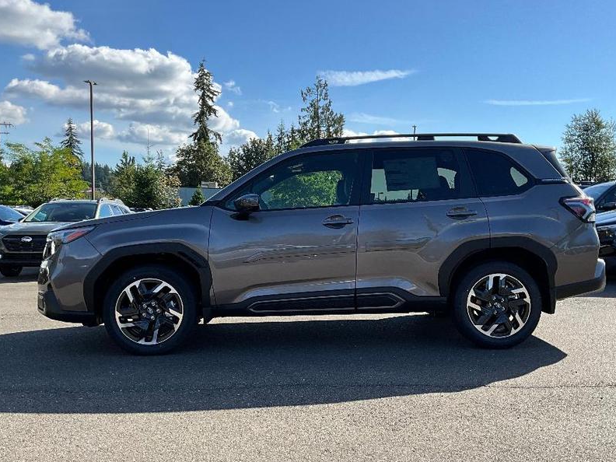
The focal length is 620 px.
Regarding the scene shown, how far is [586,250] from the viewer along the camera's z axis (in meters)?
5.47

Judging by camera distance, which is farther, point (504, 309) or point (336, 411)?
point (504, 309)

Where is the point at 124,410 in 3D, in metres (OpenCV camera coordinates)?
(-1.20, 1.17, 4.06)

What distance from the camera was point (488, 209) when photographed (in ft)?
17.8

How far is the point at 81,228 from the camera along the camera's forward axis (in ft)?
17.9

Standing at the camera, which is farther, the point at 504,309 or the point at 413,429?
the point at 504,309

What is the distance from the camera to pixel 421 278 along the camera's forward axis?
5.34 metres

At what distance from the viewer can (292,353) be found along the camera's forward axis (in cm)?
548

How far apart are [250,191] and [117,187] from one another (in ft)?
203

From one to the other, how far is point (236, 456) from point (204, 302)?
2150mm

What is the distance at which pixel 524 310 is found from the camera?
5.40 meters

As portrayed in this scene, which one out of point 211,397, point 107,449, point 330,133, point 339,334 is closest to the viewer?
point 107,449

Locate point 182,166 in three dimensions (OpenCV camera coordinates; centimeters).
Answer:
(-1458, -754, 7187)

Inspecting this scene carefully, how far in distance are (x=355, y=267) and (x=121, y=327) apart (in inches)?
82.2

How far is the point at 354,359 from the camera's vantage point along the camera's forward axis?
523cm

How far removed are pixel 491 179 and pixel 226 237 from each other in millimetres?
2436

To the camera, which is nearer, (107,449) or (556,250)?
(107,449)

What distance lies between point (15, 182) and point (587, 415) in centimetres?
3378

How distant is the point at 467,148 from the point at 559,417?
2.67 meters

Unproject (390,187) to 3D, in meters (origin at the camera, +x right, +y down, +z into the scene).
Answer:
(0.74, -0.39, 5.51)

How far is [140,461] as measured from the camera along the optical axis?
10.7 feet

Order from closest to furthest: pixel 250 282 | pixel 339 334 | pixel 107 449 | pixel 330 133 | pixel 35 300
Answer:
pixel 107 449 → pixel 250 282 → pixel 339 334 → pixel 35 300 → pixel 330 133

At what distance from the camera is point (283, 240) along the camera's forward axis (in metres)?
5.25
